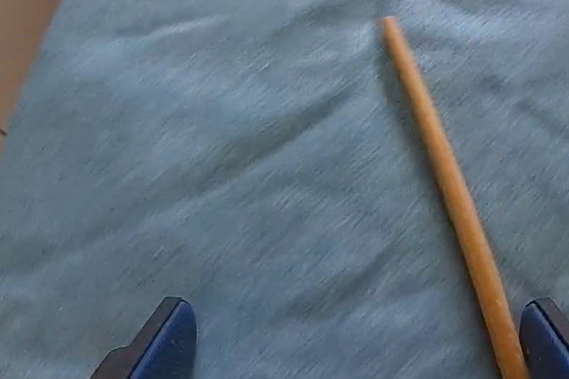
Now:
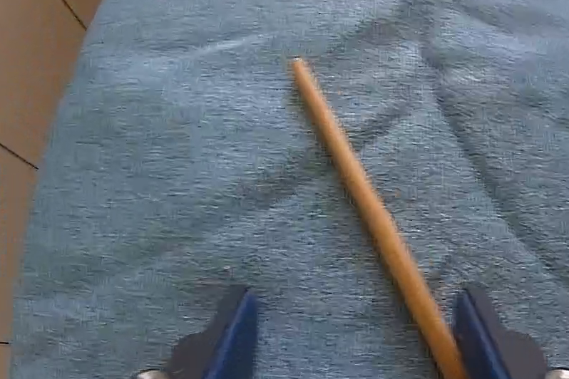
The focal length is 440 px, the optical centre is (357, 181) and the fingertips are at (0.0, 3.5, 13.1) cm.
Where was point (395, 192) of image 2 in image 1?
[332, 180]
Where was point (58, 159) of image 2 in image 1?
[13, 145]
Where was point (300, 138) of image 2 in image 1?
[238, 123]
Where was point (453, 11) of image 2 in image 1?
out of view
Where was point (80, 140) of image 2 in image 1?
[34, 126]
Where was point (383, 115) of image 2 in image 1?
[327, 98]
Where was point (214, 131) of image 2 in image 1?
[158, 115]
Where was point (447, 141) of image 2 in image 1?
[393, 126]
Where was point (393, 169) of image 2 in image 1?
[331, 155]
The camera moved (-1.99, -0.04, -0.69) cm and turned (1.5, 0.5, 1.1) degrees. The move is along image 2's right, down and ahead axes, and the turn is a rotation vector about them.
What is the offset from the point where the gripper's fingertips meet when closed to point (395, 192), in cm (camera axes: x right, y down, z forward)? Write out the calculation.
Same point in image 1: (332, 180)
Lens distortion: small
Corrected for the turn = (332, 180) rotated by (-1.5, -0.5, -1.1) degrees = (328, 192)
Disparity in x = 328 − 395 = -67 px
Pixels from centre = 328 − 357 = -29 px
Depth = (focal length × move right − pixels from centre × move ahead) ÷ disparity = (440 × (-1.99) − (-29) × (-0.69)) ÷ (-67) = (-875.6 − 20.01) ÷ (-67) = -895.61 ÷ (-67) = 13.4 cm
Right of the camera = (x − centre x) × depth ÷ focal length = (395 − 357) × 13.4 ÷ 440 = 1.2 cm
Down from the camera = (y − centre y) × depth ÷ focal length = (192 − 181) × 13.4 ÷ 440 = 0.3 cm
Offset = (right, down, depth) − fingertips = (1.2, 0.3, 13.4) − (0.0, 3.5, 13.1) = (1.2, -3.2, 0.3) cm
Would the fingertips close on that exact spot? no
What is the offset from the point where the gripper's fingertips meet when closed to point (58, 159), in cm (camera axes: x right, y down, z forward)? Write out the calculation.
Same point in image 1: (13, 145)
Lens distortion: too large to triangulate
Depth by eye ≈ 13.7 cm
Right of the camera ≈ -11.2 cm
Down from the camera ≈ -0.9 cm
Offset = (right, down, depth) − fingertips = (-11.2, -0.9, 13.7) − (0.0, 3.5, 13.1) = (-11.2, -4.4, 0.6) cm
Would the fingertips close on that exact spot? no
